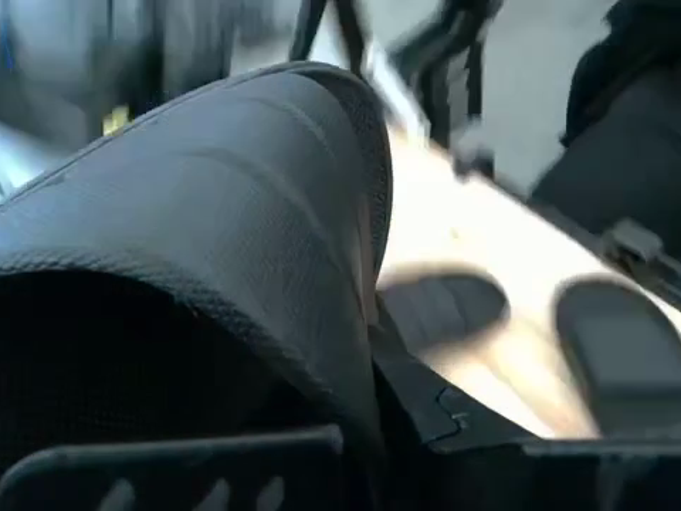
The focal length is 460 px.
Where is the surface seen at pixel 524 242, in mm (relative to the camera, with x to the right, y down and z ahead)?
(226, -16, 583)

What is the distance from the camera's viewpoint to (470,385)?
50.9cm

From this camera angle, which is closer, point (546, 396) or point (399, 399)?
point (399, 399)

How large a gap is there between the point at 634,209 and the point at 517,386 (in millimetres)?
448

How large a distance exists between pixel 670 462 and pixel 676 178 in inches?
35.46

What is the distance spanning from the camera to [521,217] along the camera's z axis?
23.69 inches

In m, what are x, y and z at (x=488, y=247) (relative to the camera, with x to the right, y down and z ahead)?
(0.185, -0.010, 0.591)

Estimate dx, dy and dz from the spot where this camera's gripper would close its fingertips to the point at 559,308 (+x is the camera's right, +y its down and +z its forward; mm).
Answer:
(231, 37, 397)

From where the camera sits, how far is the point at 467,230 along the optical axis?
0.61 m

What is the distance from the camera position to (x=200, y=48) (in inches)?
35.10

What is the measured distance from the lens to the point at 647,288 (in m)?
0.51

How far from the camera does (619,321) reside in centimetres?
45.5

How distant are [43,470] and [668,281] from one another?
0.58 meters

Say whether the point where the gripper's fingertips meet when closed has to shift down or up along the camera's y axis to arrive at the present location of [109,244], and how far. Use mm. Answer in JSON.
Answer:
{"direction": "up", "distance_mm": 22}

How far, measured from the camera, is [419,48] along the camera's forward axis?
2.647 ft

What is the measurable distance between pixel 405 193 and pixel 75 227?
0.63 meters

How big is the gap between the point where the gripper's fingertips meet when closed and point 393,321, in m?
0.41

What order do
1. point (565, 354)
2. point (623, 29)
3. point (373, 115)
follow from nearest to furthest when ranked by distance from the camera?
point (373, 115), point (565, 354), point (623, 29)

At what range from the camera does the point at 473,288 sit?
21.47 inches

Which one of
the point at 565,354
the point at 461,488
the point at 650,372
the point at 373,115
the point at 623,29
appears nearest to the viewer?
the point at 461,488

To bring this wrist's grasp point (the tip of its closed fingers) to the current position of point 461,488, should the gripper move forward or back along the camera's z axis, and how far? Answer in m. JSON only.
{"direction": "back", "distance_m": 0.060}

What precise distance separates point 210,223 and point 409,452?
4.4 cm

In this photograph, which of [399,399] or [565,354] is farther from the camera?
[565,354]

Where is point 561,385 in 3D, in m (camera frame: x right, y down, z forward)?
(0.226, 0.134, 0.486)

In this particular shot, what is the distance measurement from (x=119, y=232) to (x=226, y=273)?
1.5 cm

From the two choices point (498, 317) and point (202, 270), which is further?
point (498, 317)

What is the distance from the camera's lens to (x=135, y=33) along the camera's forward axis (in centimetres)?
86.4
